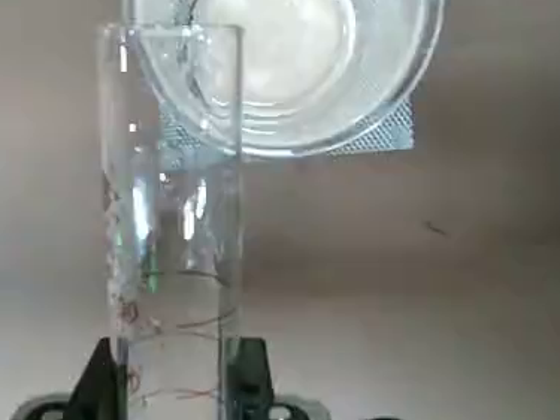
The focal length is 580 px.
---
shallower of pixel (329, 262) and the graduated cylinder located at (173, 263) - The graduated cylinder located at (173, 263)
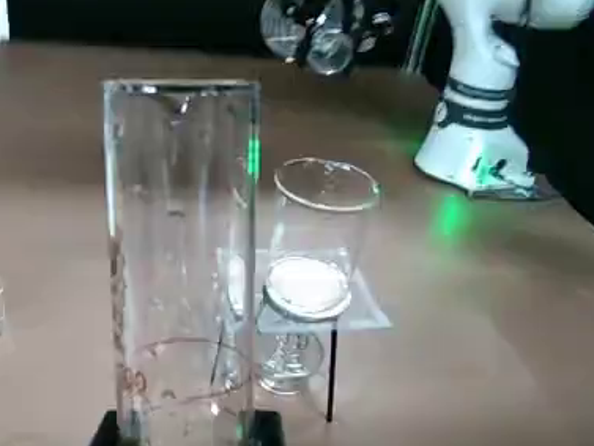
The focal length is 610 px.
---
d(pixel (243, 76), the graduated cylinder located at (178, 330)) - 1479 mm
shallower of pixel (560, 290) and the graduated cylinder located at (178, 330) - The graduated cylinder located at (178, 330)
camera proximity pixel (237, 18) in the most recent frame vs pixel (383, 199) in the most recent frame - Pixel (383, 199) in the most recent frame
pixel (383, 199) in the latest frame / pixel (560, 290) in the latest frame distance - 312 mm
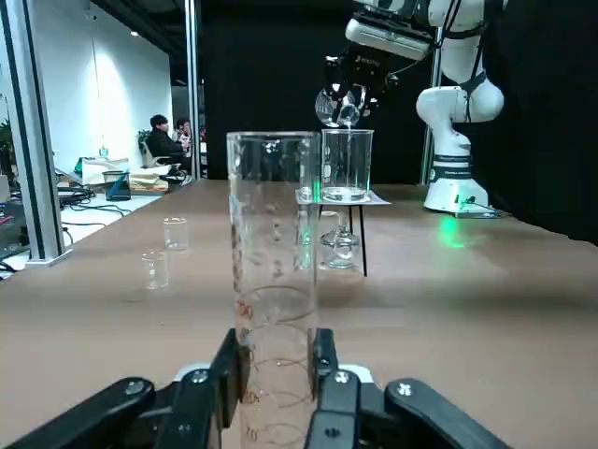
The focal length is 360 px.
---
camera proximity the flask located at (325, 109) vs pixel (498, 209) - The flask located at (325, 109)
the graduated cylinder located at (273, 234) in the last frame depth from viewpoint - 116 mm
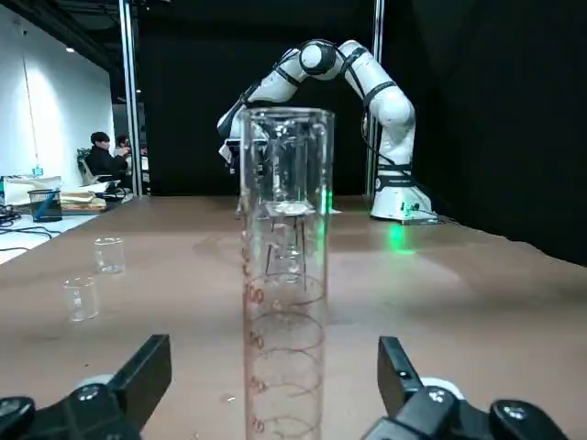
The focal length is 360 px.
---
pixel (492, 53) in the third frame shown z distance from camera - 1283 mm
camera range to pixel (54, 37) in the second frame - 1564 mm
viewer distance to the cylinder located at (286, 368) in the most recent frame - 130 mm
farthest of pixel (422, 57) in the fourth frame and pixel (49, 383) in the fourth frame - Pixel (422, 57) in the fourth frame
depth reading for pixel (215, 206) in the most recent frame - 1429 mm
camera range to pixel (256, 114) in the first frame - 279 mm
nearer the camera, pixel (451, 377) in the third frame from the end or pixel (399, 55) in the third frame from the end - Pixel (451, 377) in the third frame from the end
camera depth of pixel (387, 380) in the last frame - 121 mm
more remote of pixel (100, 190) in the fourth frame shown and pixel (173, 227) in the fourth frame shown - Pixel (100, 190) in the fourth frame shown
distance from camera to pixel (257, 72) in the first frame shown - 272 mm
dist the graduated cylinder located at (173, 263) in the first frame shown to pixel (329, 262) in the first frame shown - 331 mm
